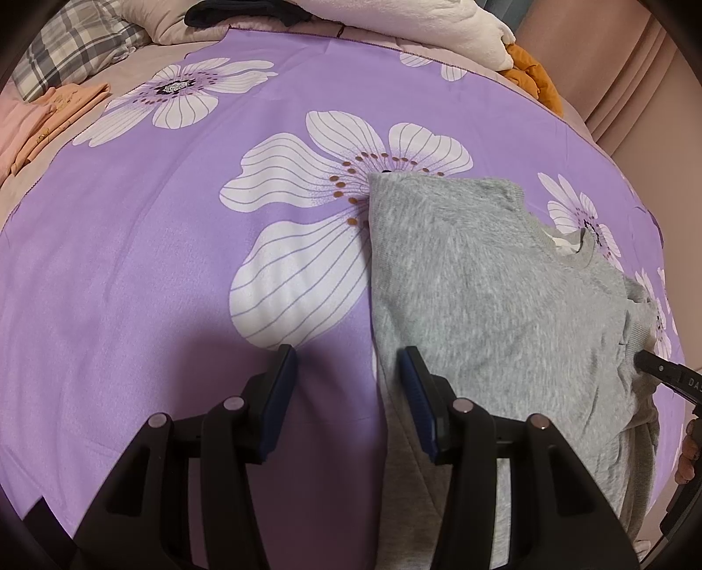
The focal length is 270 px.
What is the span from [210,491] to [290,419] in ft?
0.180

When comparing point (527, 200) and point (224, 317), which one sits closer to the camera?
point (224, 317)

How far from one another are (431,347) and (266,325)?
74 millimetres

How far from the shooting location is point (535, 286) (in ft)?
0.475

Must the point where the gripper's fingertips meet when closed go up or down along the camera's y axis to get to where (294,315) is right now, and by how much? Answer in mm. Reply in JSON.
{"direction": "up", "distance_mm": 22}

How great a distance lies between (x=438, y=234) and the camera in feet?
0.480

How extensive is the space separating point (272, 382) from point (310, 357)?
2.6cm

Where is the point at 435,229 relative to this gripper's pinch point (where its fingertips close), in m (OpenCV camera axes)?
(0.048, -0.067, 0.017)

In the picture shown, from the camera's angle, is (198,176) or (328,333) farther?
(198,176)

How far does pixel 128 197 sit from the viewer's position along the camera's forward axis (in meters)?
0.121

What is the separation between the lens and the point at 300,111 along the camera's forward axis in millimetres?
202

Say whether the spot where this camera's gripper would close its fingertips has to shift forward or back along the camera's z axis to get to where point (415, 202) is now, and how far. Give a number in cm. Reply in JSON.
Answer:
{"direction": "forward", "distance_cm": 2.2}

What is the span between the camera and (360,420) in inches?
3.97

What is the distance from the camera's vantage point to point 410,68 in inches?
13.37

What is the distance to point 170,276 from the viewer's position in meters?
0.108

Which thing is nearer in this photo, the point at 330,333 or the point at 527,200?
the point at 330,333

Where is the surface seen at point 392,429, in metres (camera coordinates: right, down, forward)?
(0.017, 0.060, 0.101)

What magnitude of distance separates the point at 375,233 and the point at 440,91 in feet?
1.188

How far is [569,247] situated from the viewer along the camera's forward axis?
0.709 feet

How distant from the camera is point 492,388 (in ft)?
0.356

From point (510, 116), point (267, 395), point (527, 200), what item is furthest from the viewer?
point (510, 116)

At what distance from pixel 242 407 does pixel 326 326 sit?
54mm

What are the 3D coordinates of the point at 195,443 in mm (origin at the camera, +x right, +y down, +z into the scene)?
(-47, 48, 61)

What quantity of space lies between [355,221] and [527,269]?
0.390 ft

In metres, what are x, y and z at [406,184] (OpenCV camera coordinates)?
(0.035, -0.065, 0.160)

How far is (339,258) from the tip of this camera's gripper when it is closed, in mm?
50

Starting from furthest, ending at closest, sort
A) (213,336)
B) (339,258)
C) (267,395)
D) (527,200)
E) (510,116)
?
(510,116) > (527,200) > (339,258) > (213,336) > (267,395)
